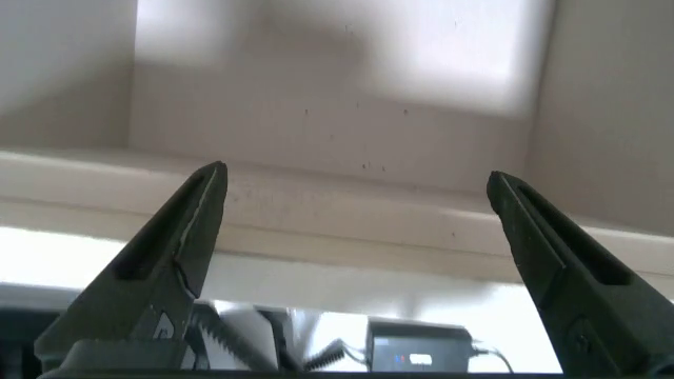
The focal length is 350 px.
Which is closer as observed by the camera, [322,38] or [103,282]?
[103,282]

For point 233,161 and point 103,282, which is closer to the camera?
point 103,282

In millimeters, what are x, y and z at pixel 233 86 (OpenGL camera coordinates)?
(-76, 77, -259)

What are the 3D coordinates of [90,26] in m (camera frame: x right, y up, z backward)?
(-0.143, 0.095, -0.201)

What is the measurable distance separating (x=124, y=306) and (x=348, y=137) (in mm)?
221

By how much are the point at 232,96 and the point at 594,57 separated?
25.2 cm

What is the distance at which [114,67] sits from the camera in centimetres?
22.7

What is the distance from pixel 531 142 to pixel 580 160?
5.5cm

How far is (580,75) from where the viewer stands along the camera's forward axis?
0.24 m

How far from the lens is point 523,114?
0.917 feet

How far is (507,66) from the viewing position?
0.28m

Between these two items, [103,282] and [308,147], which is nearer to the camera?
[103,282]

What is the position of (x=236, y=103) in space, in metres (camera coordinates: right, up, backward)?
(-0.074, 0.065, -0.261)

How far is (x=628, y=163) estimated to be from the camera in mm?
195

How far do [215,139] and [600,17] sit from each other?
280mm

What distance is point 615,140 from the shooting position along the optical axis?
0.672ft

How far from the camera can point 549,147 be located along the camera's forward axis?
0.26m

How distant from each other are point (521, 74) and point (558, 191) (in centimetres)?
10.0

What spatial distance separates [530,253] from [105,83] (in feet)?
0.83

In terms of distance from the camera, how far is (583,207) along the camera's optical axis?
22.1 centimetres

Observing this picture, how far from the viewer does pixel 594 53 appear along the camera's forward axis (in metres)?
0.23
